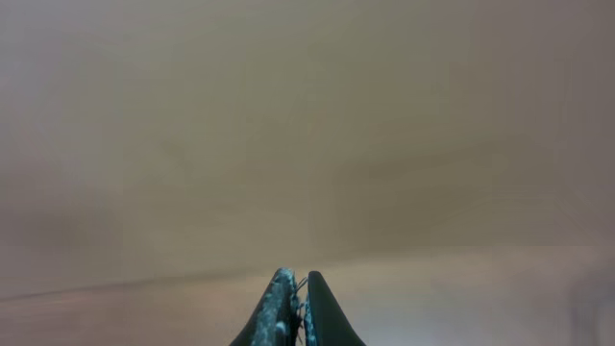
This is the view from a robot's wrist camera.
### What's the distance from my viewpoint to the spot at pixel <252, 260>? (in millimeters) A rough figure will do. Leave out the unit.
577

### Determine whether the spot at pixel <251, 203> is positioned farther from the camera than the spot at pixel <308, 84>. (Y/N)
Y.

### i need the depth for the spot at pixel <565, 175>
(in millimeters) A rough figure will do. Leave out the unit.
427

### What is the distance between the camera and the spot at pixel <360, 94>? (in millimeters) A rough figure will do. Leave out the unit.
359

